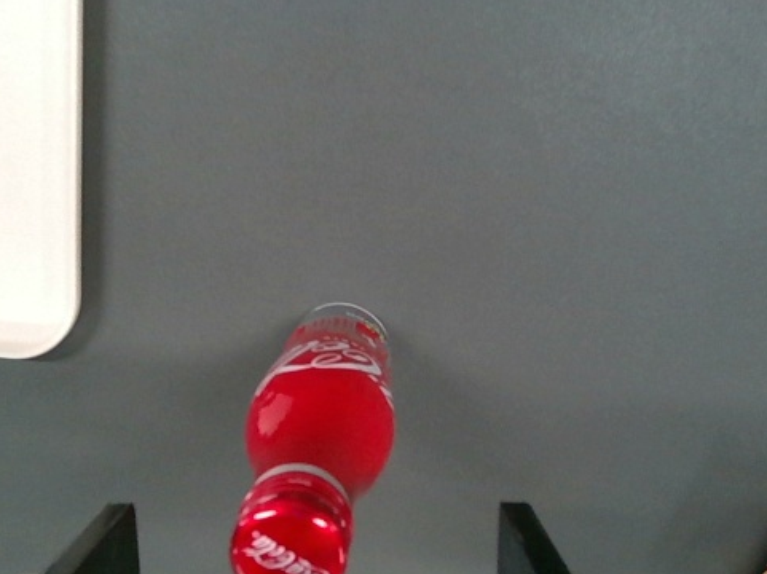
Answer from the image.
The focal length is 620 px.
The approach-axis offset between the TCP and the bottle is 4.1 cm.
